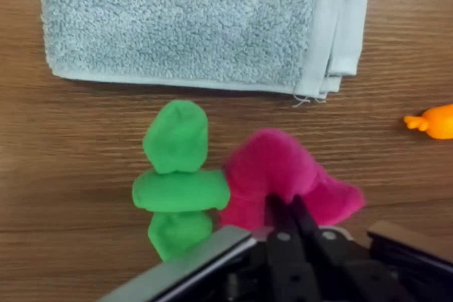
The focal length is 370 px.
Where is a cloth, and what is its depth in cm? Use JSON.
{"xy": [215, 43], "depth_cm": 19.7}
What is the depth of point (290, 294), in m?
0.089
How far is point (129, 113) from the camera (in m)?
0.223
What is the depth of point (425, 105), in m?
0.235
